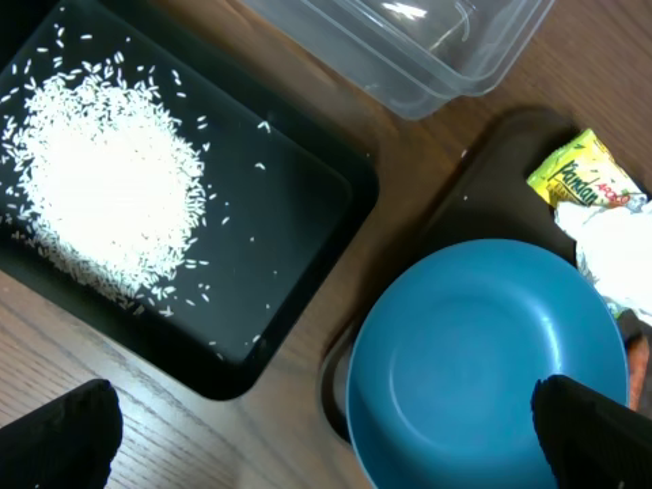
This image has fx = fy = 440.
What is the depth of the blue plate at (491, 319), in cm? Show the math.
True size ≈ 19.6 cm
Edge pixels: (351, 364), (625, 364)
Size in the image = 625 - 351 = 274 px
Depth = focal length × true size / size in the image = 440 × 19.6 / 274 = 31.5 cm
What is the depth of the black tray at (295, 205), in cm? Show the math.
True size ≈ 20.6 cm
Edge pixels: (41, 293), (203, 42)
Size in the image = √((203 - 41)² + (293 - 42)²) = 299 px
Depth = focal length × true size / size in the image = 440 × 20.6 / 299 = 30.3 cm
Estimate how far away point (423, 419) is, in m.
0.331
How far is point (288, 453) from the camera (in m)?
0.323
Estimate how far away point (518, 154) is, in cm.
35.0
